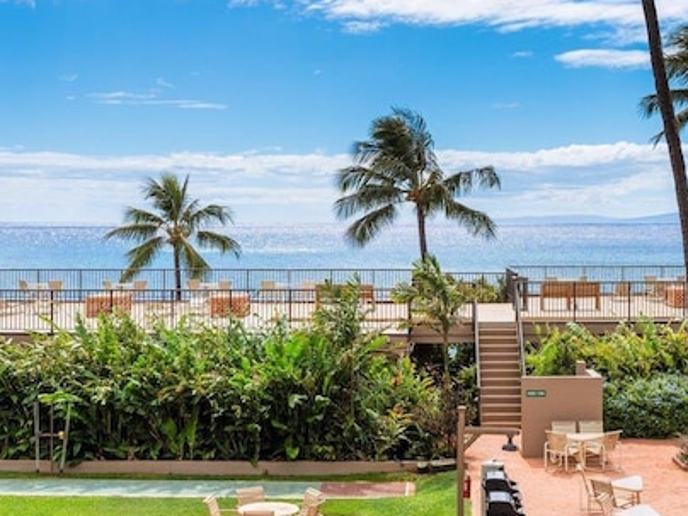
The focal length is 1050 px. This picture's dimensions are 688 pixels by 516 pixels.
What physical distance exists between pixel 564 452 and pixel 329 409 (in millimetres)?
4822

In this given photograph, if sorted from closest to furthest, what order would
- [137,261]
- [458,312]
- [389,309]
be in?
[458,312] → [389,309] → [137,261]

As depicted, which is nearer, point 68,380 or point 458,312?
point 68,380

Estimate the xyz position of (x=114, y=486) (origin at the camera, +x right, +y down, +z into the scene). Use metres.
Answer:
(-4.37, 4.37, 20.66)

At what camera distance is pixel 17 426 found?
73.6 ft

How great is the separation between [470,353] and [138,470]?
1320 cm

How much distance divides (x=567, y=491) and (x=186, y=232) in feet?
92.4

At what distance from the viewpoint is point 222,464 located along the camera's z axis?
21.6 meters

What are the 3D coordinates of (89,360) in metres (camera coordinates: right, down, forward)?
(-5.38, 2.16, 22.80)

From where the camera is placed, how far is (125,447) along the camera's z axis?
2208cm

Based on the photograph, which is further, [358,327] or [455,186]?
[455,186]

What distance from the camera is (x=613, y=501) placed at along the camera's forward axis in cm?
1599

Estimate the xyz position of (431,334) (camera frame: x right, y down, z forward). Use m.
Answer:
(2.41, 2.10, 28.81)

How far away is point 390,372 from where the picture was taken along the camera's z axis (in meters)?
23.6

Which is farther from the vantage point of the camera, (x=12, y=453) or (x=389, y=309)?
(x=389, y=309)

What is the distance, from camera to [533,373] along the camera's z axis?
25.5 m

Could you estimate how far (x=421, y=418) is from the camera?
22041 millimetres

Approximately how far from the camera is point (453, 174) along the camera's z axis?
130 feet

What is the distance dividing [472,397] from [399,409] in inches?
182

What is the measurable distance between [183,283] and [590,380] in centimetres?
3205

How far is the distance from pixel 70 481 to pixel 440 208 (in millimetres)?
21609

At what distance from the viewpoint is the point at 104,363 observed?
22765 mm

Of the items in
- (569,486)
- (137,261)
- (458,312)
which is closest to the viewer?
(569,486)
